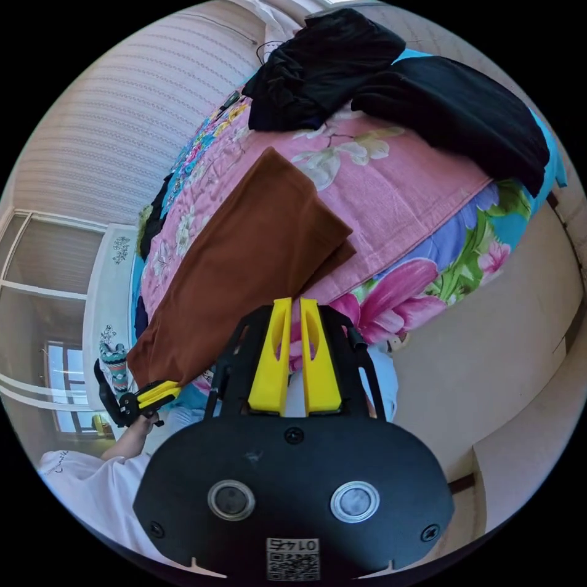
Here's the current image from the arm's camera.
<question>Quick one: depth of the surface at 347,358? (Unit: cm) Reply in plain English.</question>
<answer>Along the camera's viewing axis, the surface at 347,358 is 7.3 centimeters out.</answer>
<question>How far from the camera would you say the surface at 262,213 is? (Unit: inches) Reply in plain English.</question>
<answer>The surface at 262,213 has a depth from the camera of 9.4 inches.</answer>
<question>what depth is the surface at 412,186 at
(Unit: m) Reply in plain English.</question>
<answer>The camera sees the surface at 412,186 at a depth of 0.136 meters.</answer>
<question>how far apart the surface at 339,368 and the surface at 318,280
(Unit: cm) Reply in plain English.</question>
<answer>The vector from the surface at 339,368 to the surface at 318,280 has a length of 14.1 centimeters.</answer>
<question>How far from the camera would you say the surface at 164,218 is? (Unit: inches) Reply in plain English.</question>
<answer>Along the camera's viewing axis, the surface at 164,218 is 30.3 inches out.</answer>
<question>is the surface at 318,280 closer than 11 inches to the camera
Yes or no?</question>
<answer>Yes</answer>
